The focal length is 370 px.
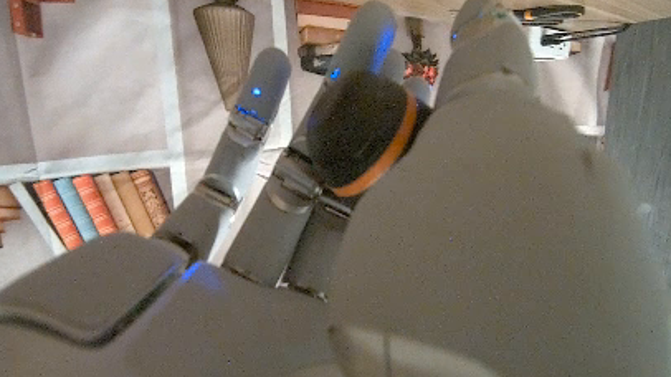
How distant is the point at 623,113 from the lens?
1604 mm

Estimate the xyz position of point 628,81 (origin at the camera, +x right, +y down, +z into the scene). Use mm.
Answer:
(1199, -401, 1590)

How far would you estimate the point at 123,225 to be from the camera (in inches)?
17.46

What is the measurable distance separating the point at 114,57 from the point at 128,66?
0.02 meters

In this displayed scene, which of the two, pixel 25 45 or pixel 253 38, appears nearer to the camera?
pixel 25 45

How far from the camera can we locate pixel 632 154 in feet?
5.23

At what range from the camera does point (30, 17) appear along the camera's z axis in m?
0.37

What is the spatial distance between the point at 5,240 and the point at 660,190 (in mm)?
2032

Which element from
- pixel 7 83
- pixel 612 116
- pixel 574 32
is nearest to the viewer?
pixel 7 83

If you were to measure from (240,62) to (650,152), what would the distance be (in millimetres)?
1760

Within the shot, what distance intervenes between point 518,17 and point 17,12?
671 mm

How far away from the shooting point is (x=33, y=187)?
393 millimetres

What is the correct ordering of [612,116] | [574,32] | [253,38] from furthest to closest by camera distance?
[612,116], [574,32], [253,38]

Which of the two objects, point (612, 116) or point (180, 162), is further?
point (612, 116)

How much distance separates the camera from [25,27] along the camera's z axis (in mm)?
369

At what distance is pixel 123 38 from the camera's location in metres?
0.41

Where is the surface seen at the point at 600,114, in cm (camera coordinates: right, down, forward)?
(62.9, -16.0, 91.7)

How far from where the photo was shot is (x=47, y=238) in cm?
40.7

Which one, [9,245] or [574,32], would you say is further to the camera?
[574,32]

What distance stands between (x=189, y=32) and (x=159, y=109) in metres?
0.10

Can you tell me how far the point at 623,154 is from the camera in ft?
5.30

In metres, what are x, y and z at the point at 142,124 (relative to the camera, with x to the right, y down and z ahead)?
(-0.234, -0.071, 0.437)

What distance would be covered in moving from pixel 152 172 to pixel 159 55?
0.429ft
